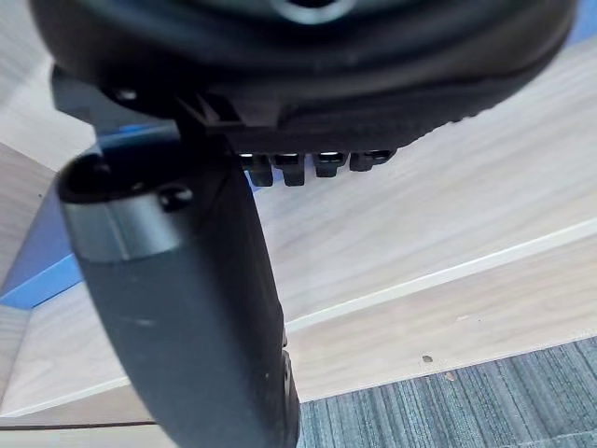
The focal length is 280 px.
Query: depth from camera for pixel (x=374, y=134)
(Unit: centimetres) Answer in JSON.
Result: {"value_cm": 6.7}
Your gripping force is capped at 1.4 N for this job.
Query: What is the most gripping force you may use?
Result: 1.4 N
Query: Give the depth of the spot at pixel (x=48, y=272) relative to the camera. (Unit: centimetres) Answer in JSON.
Result: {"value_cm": 27.2}
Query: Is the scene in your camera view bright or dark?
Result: Bright, with the wood evenly lit
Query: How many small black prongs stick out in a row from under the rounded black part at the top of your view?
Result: There are four small black prongs in the row.
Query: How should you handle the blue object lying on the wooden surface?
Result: Approach slowly and grip gently
